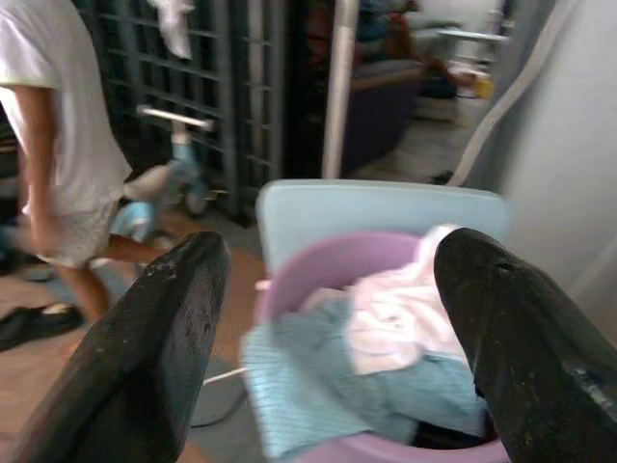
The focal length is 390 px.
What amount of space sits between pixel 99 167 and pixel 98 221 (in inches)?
5.04

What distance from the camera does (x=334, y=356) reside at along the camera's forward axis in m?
0.441

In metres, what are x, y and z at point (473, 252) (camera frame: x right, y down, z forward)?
(0.036, 0.005, 0.087)

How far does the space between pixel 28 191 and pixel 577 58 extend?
119.5 cm

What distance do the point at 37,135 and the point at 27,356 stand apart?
0.582m

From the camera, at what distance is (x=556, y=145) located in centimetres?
89.5

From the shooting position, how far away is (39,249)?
2.848 ft

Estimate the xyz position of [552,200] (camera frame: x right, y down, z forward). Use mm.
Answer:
(582, -74, 944)

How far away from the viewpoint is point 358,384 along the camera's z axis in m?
0.418

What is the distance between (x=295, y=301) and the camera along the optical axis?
1.724ft

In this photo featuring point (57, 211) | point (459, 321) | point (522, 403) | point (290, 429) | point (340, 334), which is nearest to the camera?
point (522, 403)

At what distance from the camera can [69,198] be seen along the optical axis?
87.0 cm

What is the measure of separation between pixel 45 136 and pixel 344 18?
85.3cm

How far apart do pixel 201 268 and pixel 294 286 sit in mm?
454

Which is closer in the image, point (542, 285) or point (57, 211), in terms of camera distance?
point (542, 285)

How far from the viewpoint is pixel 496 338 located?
7.4 cm

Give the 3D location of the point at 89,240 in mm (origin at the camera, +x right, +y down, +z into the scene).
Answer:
(-528, 24, 927)

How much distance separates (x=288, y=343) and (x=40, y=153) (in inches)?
28.18

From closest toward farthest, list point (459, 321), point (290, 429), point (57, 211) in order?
point (459, 321)
point (290, 429)
point (57, 211)

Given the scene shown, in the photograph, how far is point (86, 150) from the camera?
0.862m

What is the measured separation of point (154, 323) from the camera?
62 millimetres

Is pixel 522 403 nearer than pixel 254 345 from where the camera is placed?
Yes

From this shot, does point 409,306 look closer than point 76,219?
Yes
